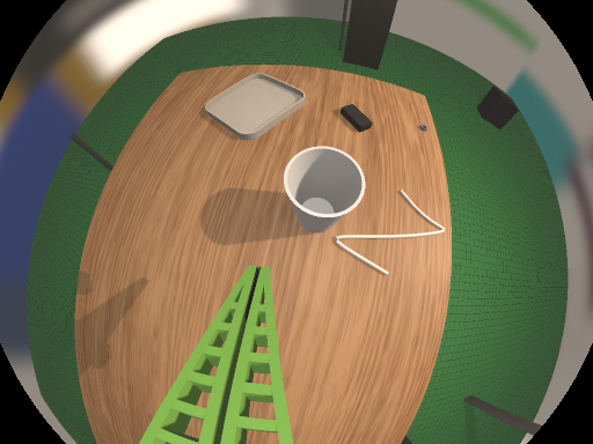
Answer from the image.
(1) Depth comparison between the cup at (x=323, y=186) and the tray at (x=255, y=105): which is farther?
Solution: tray
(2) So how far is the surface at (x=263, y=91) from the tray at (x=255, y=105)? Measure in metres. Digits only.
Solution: 0.046
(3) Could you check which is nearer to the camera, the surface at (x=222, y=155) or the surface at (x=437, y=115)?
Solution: surface at (x=222, y=155)
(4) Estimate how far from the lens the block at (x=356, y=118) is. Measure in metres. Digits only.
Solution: 0.288
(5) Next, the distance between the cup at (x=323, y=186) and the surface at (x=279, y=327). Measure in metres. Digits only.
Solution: 0.176
